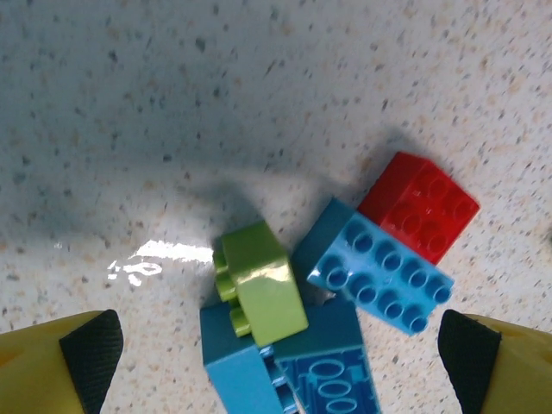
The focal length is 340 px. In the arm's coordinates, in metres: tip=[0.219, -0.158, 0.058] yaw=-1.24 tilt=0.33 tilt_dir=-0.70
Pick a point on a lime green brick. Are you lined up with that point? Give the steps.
Lime green brick: at (255, 280)
Where the gripper would land: (265, 296)
Error right in the picture: about -0.003 m
Error up in the picture: about 0.006 m
Picture right, in the arm's axes = (cos(yaw), sin(yaw)) = (cos(-1.24), sin(-1.24)) = (0.325, -0.946)
Picture up, in the arm's axes = (-sin(yaw), cos(yaw)) = (0.946, 0.325)
Move = error right * picture right + error up * picture up = -0.003 * (0.325, -0.946) + 0.006 * (0.946, 0.325) = (0.005, 0.005) m
Goal = tip + move = (0.219, -0.158) + (0.005, 0.005) = (0.224, -0.153) m
Distance to move = sqrt(0.005^2 + 0.005^2) = 0.007 m
Lined up (within 0.02 m)? 0.007 < 0.02, so yes
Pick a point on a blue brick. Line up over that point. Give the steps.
Blue brick: at (346, 256)
Where the gripper would land: (265, 296)
Error right in the picture: about 0.035 m
Error up in the picture: about 0.004 m
Picture right, in the arm's axes = (cos(yaw), sin(yaw)) = (cos(-1.24), sin(-1.24)) = (0.325, -0.946)
Picture up, in the arm's axes = (-sin(yaw), cos(yaw)) = (0.946, 0.325)
Move = error right * picture right + error up * picture up = 0.035 * (0.325, -0.946) + 0.004 * (0.946, 0.325) = (0.015, -0.032) m
Goal = tip + move = (0.219, -0.158) + (0.015, -0.032) = (0.234, -0.190) m
Distance to move = sqrt(0.015^2 + (-0.032)^2) = 0.035 m
Lined up before the move (within 0.02 m)? 0.035 >= 0.02, so no
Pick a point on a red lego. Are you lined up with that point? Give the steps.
Red lego: at (412, 202)
Where the gripper would land: (265, 296)
Error right in the picture: about 0.061 m
Error up in the picture: about 0.023 m
Picture right, in the arm's axes = (cos(yaw), sin(yaw)) = (cos(-1.24), sin(-1.24)) = (0.325, -0.946)
Picture up, in the arm's axes = (-sin(yaw), cos(yaw)) = (0.946, 0.325)
Move = error right * picture right + error up * picture up = 0.061 * (0.325, -0.946) + 0.023 * (0.946, 0.325) = (0.042, -0.050) m
Goal = tip + move = (0.219, -0.158) + (0.042, -0.050) = (0.261, -0.208) m
Distance to move = sqrt(0.042^2 + (-0.050)^2) = 0.065 m
Lined up (within 0.02 m)? 0.065 >= 0.02, so no
